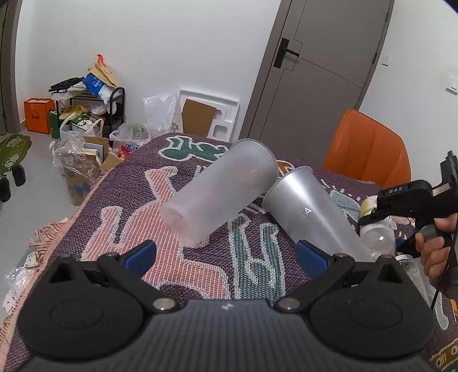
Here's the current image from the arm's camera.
| the frosted cup grip opening (m) | 0.06 |
| the frosted cup camera range (m) | 0.23 |
